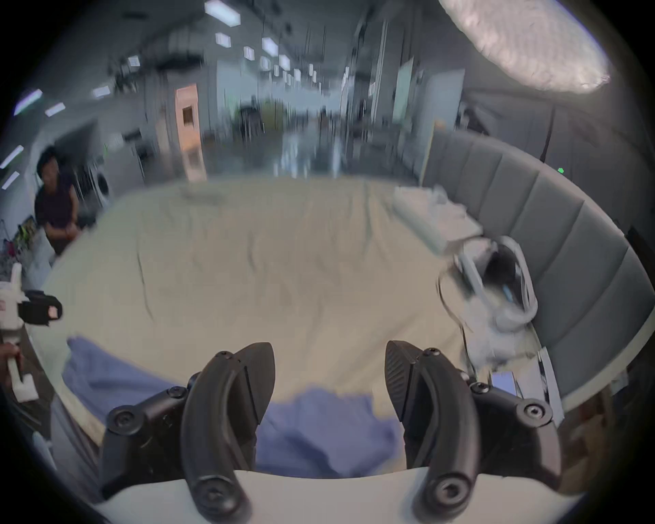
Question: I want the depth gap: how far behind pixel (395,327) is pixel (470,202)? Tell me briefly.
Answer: Just about 0.241 m.

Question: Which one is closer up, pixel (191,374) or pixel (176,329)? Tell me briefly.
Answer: Looks like pixel (191,374).

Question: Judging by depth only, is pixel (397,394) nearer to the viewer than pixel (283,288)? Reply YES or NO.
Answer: YES.

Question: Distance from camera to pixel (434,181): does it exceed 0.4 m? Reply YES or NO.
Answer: YES.

